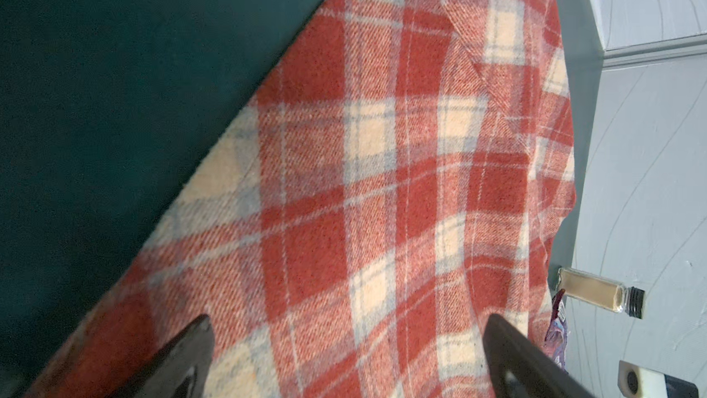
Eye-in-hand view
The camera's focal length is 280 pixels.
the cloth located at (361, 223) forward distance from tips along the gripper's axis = 6.3 cm
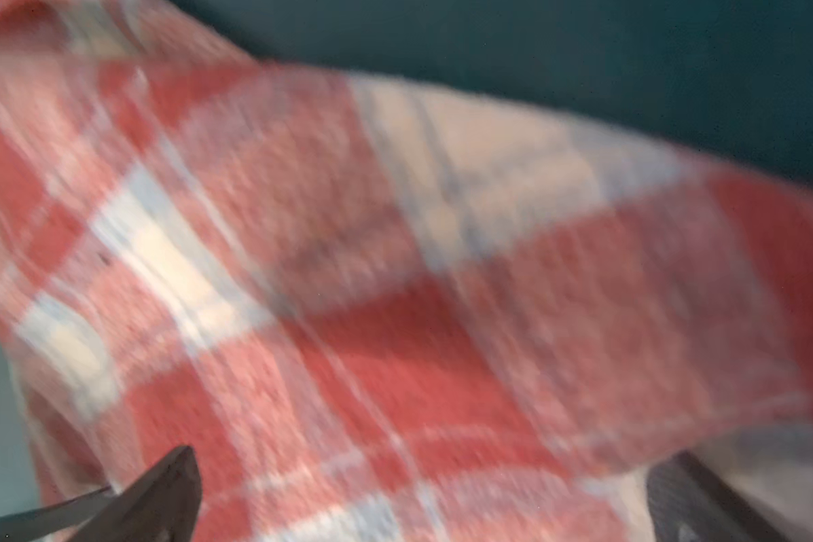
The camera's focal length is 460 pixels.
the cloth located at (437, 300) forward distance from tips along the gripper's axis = 2.5 cm
